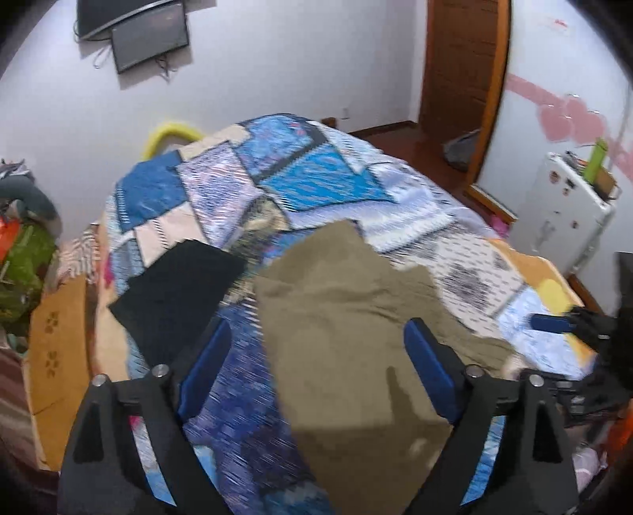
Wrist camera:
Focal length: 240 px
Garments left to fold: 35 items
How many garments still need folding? There are 35 items left to fold.
Is the separation between the folded black garment at pixel <178, 292> and the camera under 0.7 m? Yes.
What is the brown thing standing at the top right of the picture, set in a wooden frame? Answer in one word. Door
depth from camera for the patchwork bedspread at pixel <245, 174>
Answer in m. 0.604
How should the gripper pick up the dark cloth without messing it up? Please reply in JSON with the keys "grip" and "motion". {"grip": "pinch the fabric gently near an edge, keeping the layers together", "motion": "lift slowly and keep it level so it doesn't unfold"}
Checking: how far is point <154, 109> from my camera right now (m)? 0.905
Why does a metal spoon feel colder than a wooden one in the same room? Metal conducts heat away from your hand faster than wood does, so it feels colder even at the same temperature.
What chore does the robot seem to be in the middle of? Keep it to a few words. Folding clothes on a bed
So which is further, point <232, 254> or point <519, 198>? point <519, 198>
